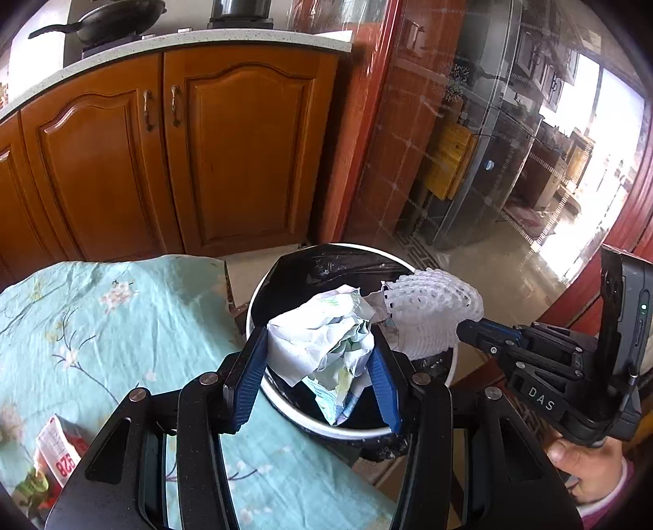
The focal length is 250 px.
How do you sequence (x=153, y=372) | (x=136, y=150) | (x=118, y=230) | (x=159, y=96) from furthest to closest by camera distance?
(x=118, y=230)
(x=136, y=150)
(x=159, y=96)
(x=153, y=372)

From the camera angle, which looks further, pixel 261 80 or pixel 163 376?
pixel 261 80

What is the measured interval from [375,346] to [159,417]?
90 millimetres

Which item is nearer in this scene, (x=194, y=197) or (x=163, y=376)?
(x=163, y=376)

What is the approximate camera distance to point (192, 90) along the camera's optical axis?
0.438 m

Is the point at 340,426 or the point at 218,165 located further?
the point at 218,165

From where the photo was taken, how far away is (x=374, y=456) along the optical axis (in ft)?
0.595

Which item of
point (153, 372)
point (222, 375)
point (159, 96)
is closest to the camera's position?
point (222, 375)

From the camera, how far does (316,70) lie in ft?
1.679

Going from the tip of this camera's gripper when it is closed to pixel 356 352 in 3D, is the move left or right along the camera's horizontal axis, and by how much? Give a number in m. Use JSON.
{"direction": "right", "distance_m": 0.020}

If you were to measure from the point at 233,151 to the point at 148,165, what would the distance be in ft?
0.785

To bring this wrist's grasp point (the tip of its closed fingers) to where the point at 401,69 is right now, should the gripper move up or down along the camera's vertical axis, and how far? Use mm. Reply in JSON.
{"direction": "up", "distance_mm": 497}

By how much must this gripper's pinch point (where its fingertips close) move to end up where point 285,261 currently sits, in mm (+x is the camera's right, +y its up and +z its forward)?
(-27, 41, 106)

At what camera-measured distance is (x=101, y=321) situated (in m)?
0.195

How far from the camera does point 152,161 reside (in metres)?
0.515

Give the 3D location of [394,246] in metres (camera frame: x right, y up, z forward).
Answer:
(0.194, 0.051, 0.588)

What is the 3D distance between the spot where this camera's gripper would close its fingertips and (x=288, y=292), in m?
0.131

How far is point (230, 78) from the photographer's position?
455 mm

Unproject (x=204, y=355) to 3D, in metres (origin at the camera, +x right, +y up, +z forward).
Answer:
(-0.098, -0.078, 0.199)

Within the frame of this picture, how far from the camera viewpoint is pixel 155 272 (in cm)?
25.2

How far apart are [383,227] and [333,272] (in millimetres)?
388

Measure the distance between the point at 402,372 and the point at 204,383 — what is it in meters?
0.068

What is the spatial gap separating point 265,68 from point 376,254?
21.45 inches

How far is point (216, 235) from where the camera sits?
0.791m

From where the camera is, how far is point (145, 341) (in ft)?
0.643

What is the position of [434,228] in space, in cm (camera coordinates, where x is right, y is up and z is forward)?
(26.1, 8.6, 49.8)

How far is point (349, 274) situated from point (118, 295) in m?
0.272
